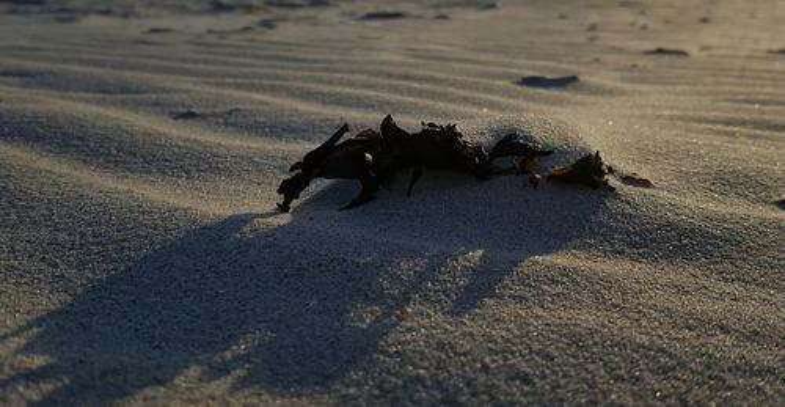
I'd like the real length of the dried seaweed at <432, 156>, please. Maybe 25.2 cm.
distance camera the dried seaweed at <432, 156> About 96.1 cm.
